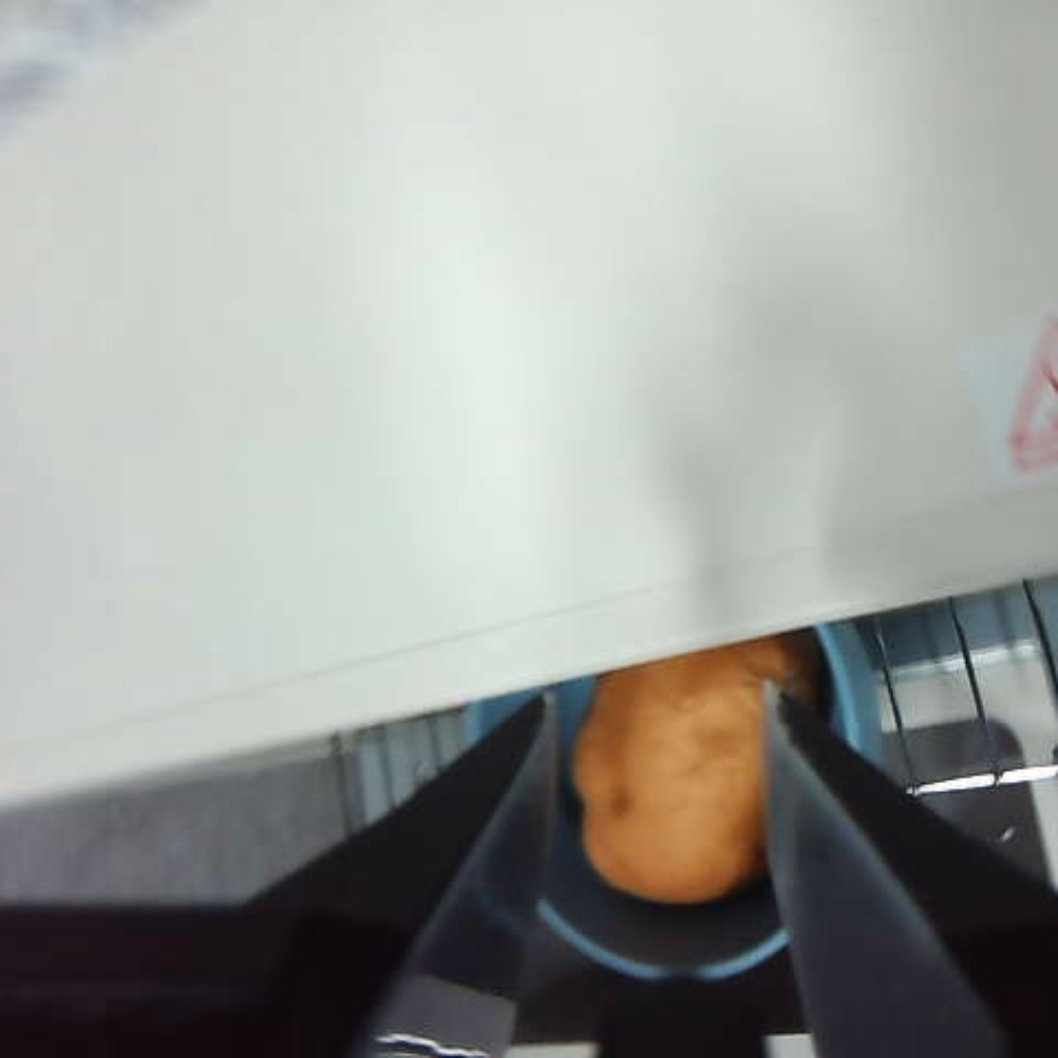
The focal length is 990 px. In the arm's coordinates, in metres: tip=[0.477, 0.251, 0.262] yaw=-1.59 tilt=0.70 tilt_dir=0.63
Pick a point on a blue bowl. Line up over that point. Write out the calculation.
Blue bowl: pixel (653, 944)
Spot straight below the gripper: (959, 706)
Error right in the picture: about -0.061 m
Error up in the picture: about -0.058 m
Picture right, in the arm's axes = (cos(yaw), sin(yaw)) = (cos(-1.59), sin(-1.59)) = (-0.019, -1.000)
Picture up, in the arm's axes = (-sin(yaw), cos(yaw)) = (1.000, -0.019)
Move = error right * picture right + error up * picture up = -0.061 * (-0.019, -1.000) + (-0.058) * (1.000, -0.019) = (-0.057, 0.062) m
Goal = tip + move = (0.477, 0.251) + (-0.057, 0.062) = (0.420, 0.313) m
Distance to move = sqrt((-0.057)^2 + 0.062^2) = 0.084 m
Lined up before the move (within 0.02 m)? 0.084 >= 0.02, so no
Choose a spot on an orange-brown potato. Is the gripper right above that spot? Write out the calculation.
Orange-brown potato: pixel (671, 794)
Spot straight below the gripper: (959, 706)
Error right in the picture: about -0.053 m
Error up in the picture: about -0.021 m
Picture right, in the arm's axes = (cos(yaw), sin(yaw)) = (cos(-1.59), sin(-1.59)) = (-0.019, -1.000)
Picture up, in the arm's axes = (-sin(yaw), cos(yaw)) = (1.000, -0.019)
Move = error right * picture right + error up * picture up = -0.053 * (-0.019, -1.000) + (-0.021) * (1.000, -0.019) = (-0.020, 0.053) m
Goal = tip + move = (0.477, 0.251) + (-0.020, 0.053) = (0.457, 0.304) m
Distance to move = sqrt((-0.020)^2 + 0.053^2) = 0.057 m
Lined up (within 0.02 m)? 0.057 >= 0.02, so no
